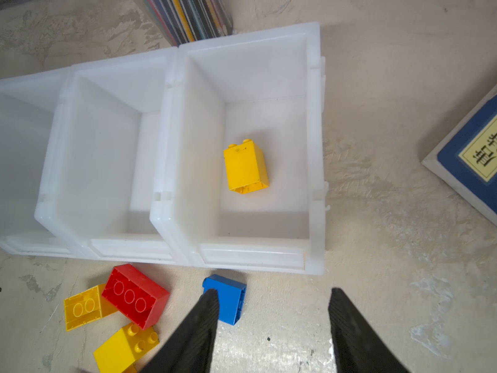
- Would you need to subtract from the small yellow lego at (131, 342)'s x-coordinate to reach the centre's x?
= no
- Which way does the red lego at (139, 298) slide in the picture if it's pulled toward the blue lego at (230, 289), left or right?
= right
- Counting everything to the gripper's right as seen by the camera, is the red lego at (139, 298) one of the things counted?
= no
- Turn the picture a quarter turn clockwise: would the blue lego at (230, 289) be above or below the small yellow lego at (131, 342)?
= below
